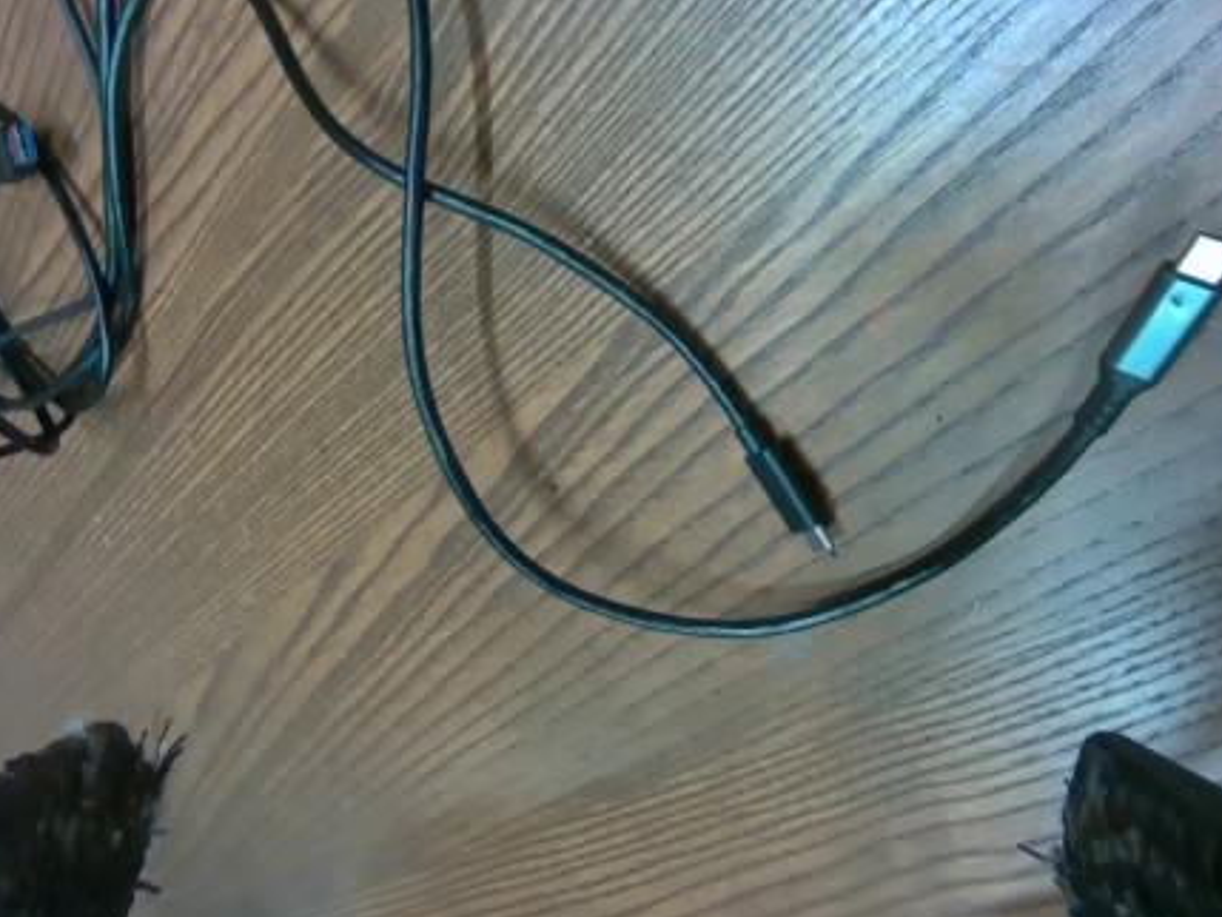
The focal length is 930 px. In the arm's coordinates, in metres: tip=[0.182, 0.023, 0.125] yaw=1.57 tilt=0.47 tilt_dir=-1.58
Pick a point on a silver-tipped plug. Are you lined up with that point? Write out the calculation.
Silver-tipped plug: at (1180, 289)
Spot straight below the gripper: (900, 372)
Offset right in the picture ~ 0.048 m
Offset up in the picture ~ 0.029 m
Picture right, in the arm's axes = (cos(yaw), sin(yaw)) = (cos(1.57), sin(1.57)) = (0.001, 1.000)
Picture up, in the arm's axes = (-sin(yaw), cos(yaw)) = (-1.000, 0.001)
Move = offset right * picture right + offset up * picture up = 0.048 * (0.001, 1.000) + 0.029 * (-1.000, 0.001) = (-0.029, 0.048) m
Goal = tip + move = (0.182, 0.023) + (-0.029, 0.048) = (0.153, 0.071) m
Distance to move = sqrt((-0.029)**2 + 0.048**2) = 0.056 m
Lined up (within 0.02 m)? 0.056 >= 0.02, so no
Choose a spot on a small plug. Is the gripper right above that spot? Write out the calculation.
Small plug: at (801, 516)
Spot straight below the gripper: (900, 372)
Offset right in the picture ~ -0.018 m
Offset up in the picture ~ -0.038 m
Picture right, in the arm's axes = (cos(yaw), sin(yaw)) = (cos(1.57), sin(1.57)) = (0.001, 1.000)
Picture up, in the arm's axes = (-sin(yaw), cos(yaw)) = (-1.000, 0.001)
Move = offset right * picture right + offset up * picture up = -0.018 * (0.001, 1.000) + (-0.038) * (-1.000, 0.001) = (0.038, -0.018) m
Goal = tip + move = (0.182, 0.023) + (0.038, -0.018) = (0.220, 0.005) m
Distance to move = sqrt(0.038**2 + (-0.018)**2) = 0.042 m
Lined up (within 0.02 m)? 0.042 >= 0.02, so no
